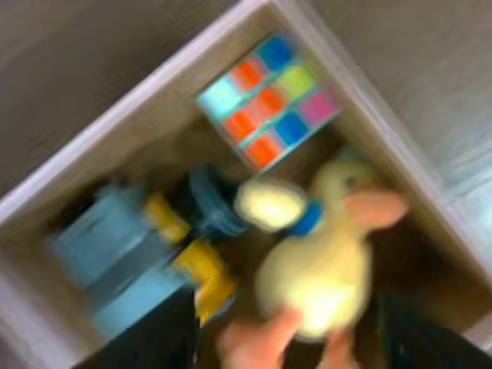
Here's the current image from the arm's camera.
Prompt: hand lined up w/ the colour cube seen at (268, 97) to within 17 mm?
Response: no

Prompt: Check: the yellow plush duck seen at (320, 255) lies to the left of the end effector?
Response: no

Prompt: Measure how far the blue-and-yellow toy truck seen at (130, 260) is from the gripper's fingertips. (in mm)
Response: around 120 mm

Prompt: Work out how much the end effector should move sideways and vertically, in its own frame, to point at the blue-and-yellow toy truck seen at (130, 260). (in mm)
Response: left 86 mm and down 43 mm

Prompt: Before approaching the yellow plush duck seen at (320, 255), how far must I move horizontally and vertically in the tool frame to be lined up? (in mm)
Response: right 16 mm and down 44 mm

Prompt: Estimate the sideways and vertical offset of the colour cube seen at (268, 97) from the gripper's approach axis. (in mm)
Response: left 12 mm and up 35 mm

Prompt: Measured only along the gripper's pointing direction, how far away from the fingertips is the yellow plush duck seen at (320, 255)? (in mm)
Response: around 78 mm

